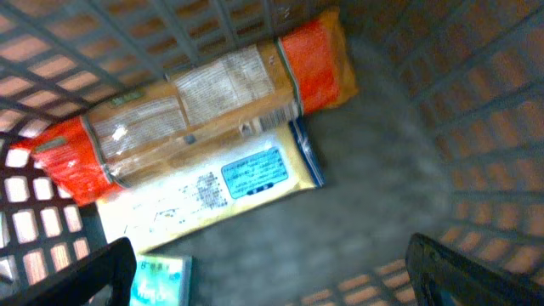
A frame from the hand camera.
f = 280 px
The barcode @ (286,114), relative to the gripper: left side or right side? Answer: right
Report the distance the barcode @ (286,114) lies ahead of the fingertips along the gripper's heading. Measure in millimetres. Answer: 181 millimeters
